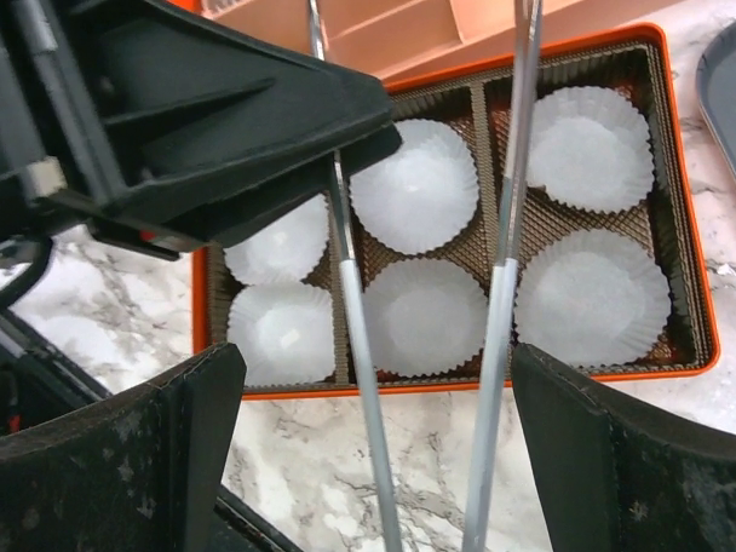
tool tip to the brown liner at pixel (472, 103), distance please
Roughly is fine. That's about 23 cm.
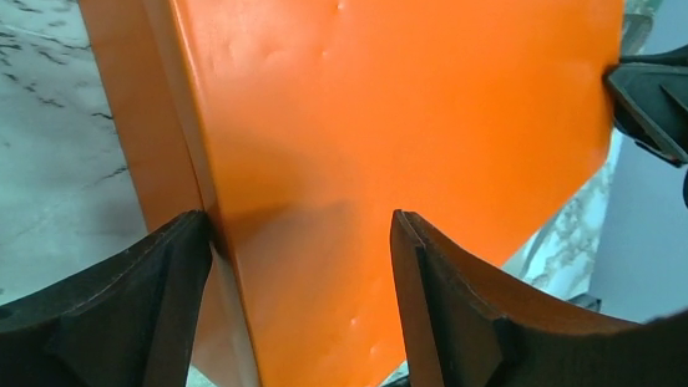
tool tip to the orange box at pixel (338, 41), distance please
Roughly is fine. That's about 6 cm.
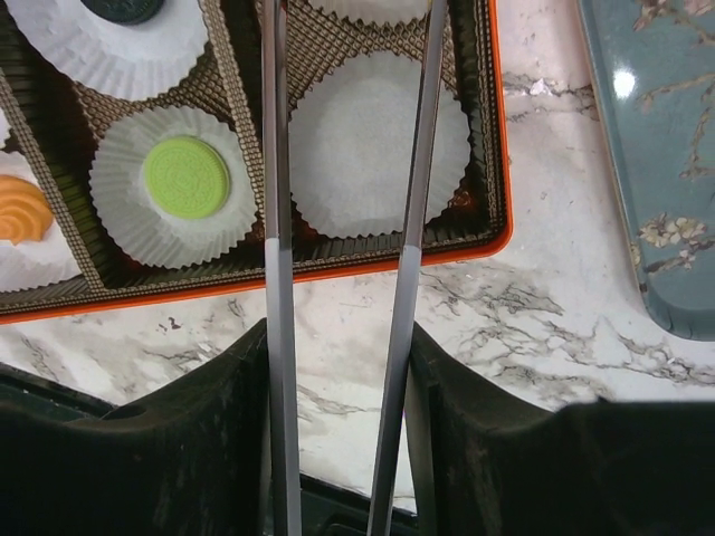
tool tip to the teal floral tray at pixel (651, 47), distance please
Roughly is fine. That's about 19 cm.
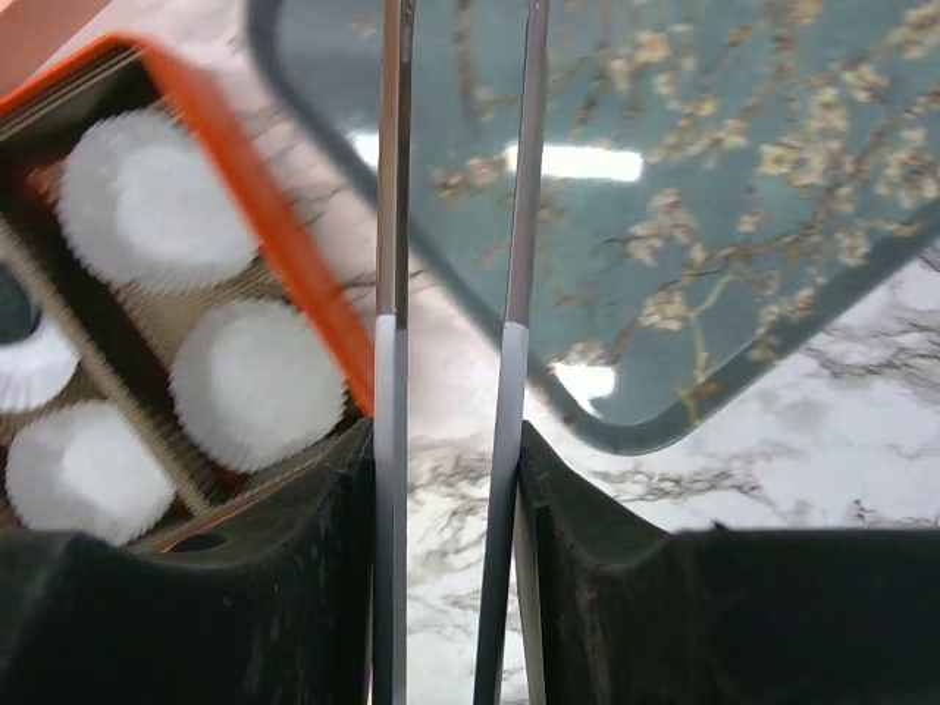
tool tip to the teal floral tray at pixel (742, 162), distance please
Roughly is fine. That's about 23 cm.
